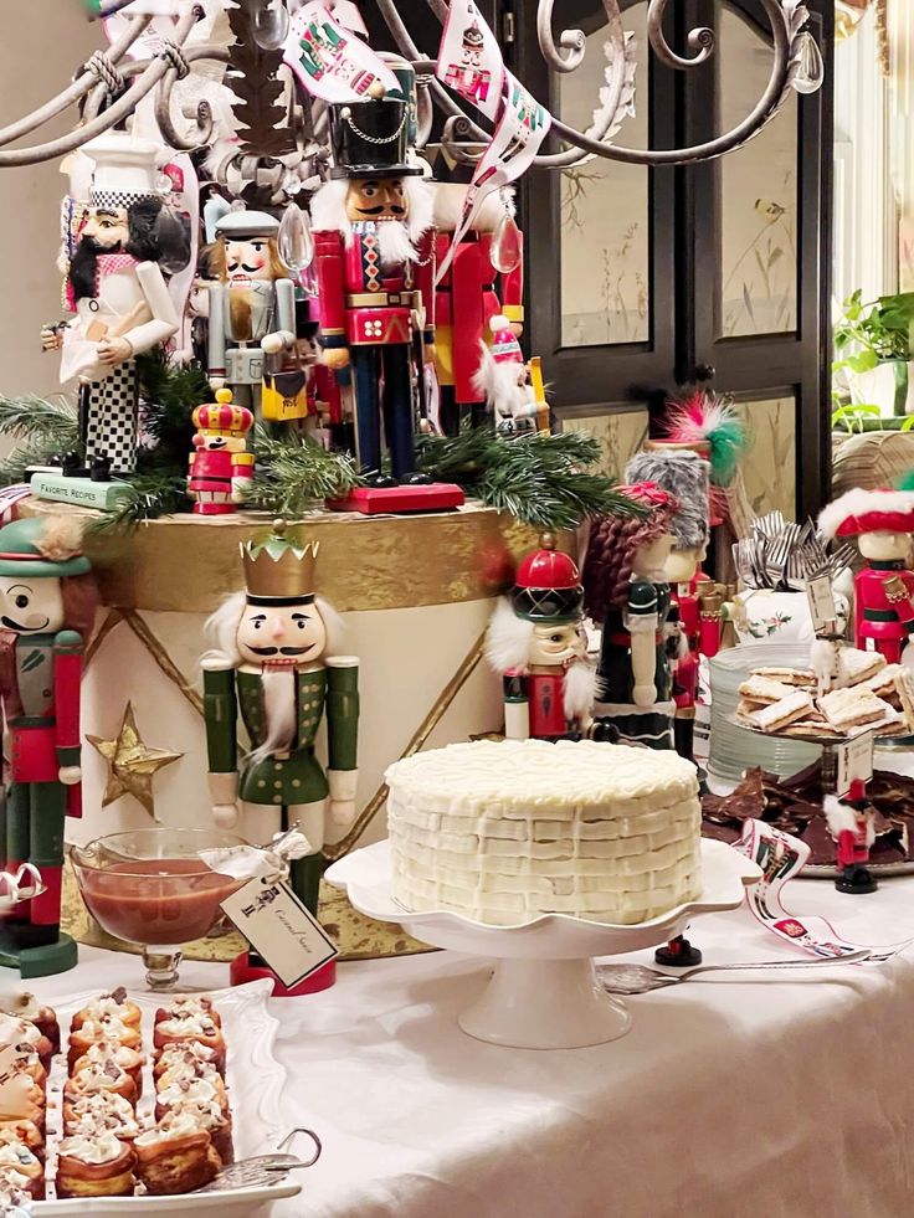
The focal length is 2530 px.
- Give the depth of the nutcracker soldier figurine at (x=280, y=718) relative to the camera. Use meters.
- About 1.96 m.
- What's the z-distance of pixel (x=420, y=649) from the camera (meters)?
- It's about 2.08 m away.
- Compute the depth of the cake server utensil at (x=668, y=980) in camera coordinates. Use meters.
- Depth: 1.94 m.
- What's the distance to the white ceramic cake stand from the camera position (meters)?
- 1.77 m from the camera.
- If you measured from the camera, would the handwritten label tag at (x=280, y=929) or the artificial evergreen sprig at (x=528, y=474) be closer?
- The nearer one is the handwritten label tag.
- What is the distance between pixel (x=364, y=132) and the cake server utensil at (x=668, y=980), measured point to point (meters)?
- I'd say 0.72 m.
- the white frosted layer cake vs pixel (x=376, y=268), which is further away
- Farther: pixel (x=376, y=268)
